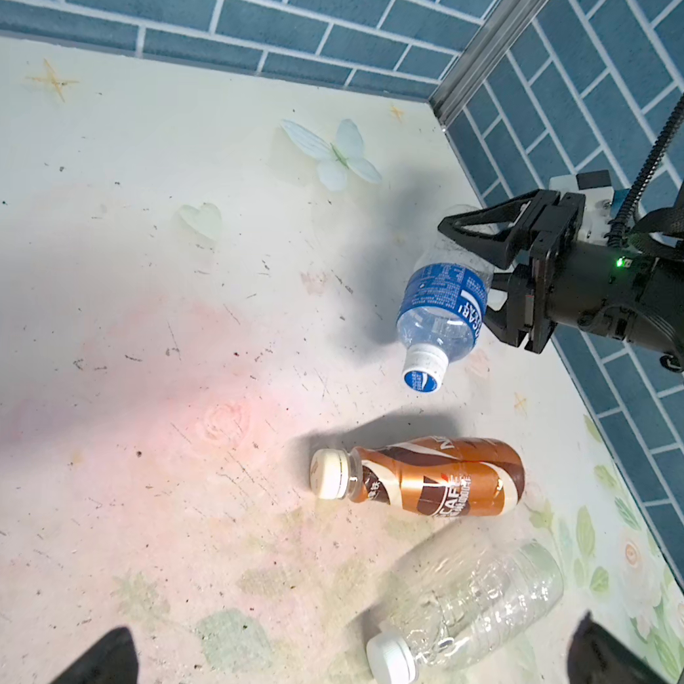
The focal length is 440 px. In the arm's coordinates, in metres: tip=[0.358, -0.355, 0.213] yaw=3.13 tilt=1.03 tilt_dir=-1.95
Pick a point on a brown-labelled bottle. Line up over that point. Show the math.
Brown-labelled bottle: pixel (425, 481)
Where the gripper would land: (160, 633)
Gap right in the image: about 0.155 m
Gap up in the image: about 0.089 m
Image right, in the arm's axes = (cos(yaw), sin(yaw)) = (cos(3.13), sin(3.13)) = (-1.000, 0.012)
Image up, in the arm's axes = (-sin(yaw), cos(yaw)) = (-0.012, -1.000)
Move = gap right * image right + gap up * image up = 0.155 * (-1.000, 0.012) + 0.089 * (-0.012, -1.000) = (-0.156, -0.087) m
Target = tip + move = (0.358, -0.355) + (-0.156, -0.087) = (0.202, -0.442) m
Distance to move = sqrt((-0.156)^2 + (-0.087)^2) = 0.179 m
Already lined up (within 0.02 m)? 0.179 >= 0.02, so no
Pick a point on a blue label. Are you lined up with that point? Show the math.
Blue label: pixel (443, 299)
Where the gripper would land: (160, 633)
Gap right in the image: about 0.142 m
Gap up in the image: about 0.202 m
Image right, in the arm's axes = (cos(yaw), sin(yaw)) = (cos(3.13), sin(3.13)) = (-1.000, 0.012)
Image up, in the arm's axes = (-sin(yaw), cos(yaw)) = (-0.012, -1.000)
Move = gap right * image right + gap up * image up = 0.142 * (-1.000, 0.012) + 0.202 * (-0.012, -1.000) = (-0.144, -0.200) m
Target = tip + move = (0.358, -0.355) + (-0.144, -0.200) = (0.214, -0.555) m
Distance to move = sqrt((-0.144)^2 + (-0.200)^2) = 0.246 m
Lined up (within 0.02 m)? 0.246 >= 0.02, so no
